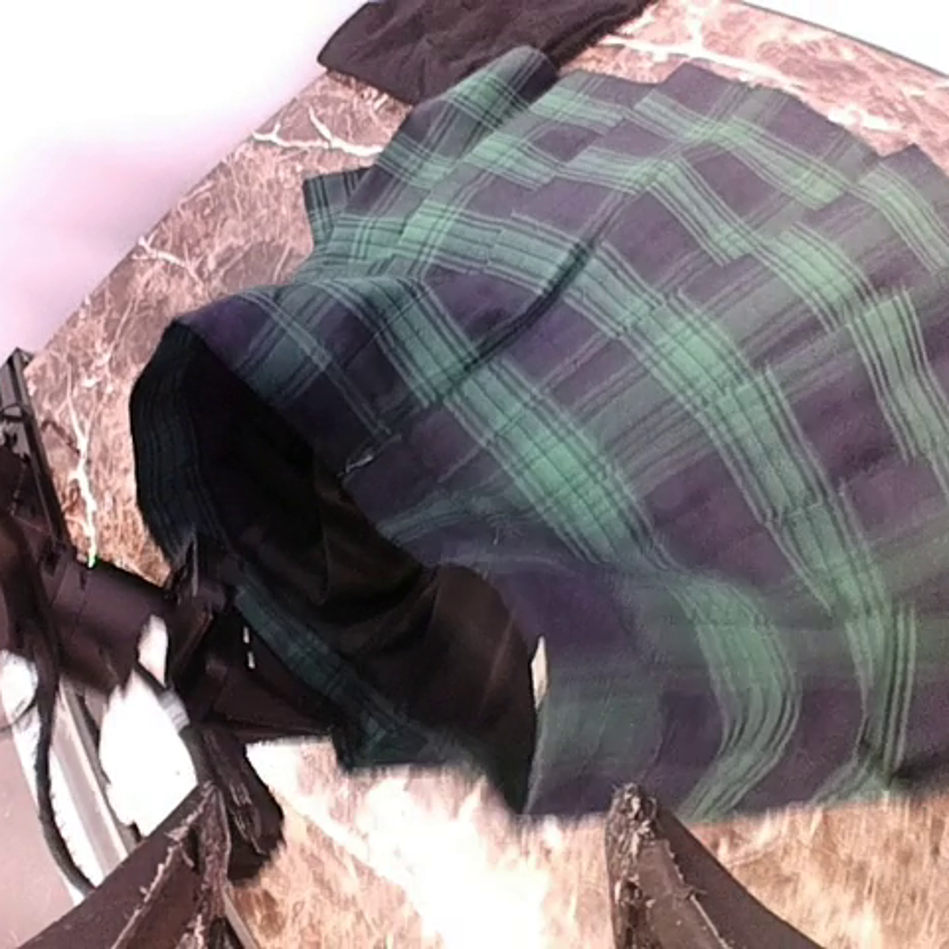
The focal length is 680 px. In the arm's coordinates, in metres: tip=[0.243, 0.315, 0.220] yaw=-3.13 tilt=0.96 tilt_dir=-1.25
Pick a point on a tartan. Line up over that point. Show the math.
Tartan: at (673, 360)
Where the gripper would land: (607, 786)
Error right in the image ≈ 0.054 m
Error up in the image ≈ 0.182 m
Image right, in the arm's axes = (cos(yaw), sin(yaw)) = (cos(-3.13), sin(-3.13)) = (-1.000, -0.012)
Image up, in the arm's axes = (-sin(yaw), cos(yaw)) = (0.012, -1.000)
Move = error right × image right + error up × image up = 0.054 × (-1.000, -0.012) + 0.182 × (0.012, -1.000) = (-0.052, -0.183) m
New position = tip + move = (0.243, 0.315) + (-0.052, -0.183) = (0.191, 0.132) m
Length of the move = √((-0.052)² + (-0.183)²) = 0.190 m
Lined up before moving (within 0.02 m)? 0.190 ≥ 0.02, so no
